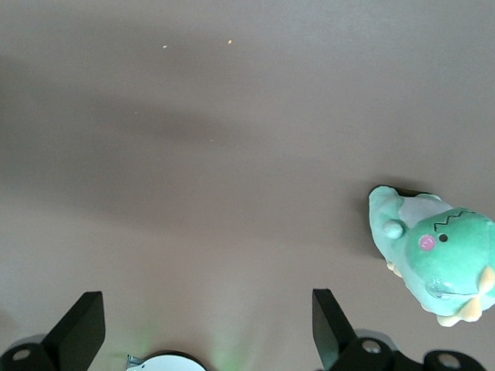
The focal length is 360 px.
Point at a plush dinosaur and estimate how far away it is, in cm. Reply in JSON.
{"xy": [450, 253], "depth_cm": 36.3}
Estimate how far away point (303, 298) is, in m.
0.601
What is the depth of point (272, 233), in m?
0.552
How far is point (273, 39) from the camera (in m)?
0.441
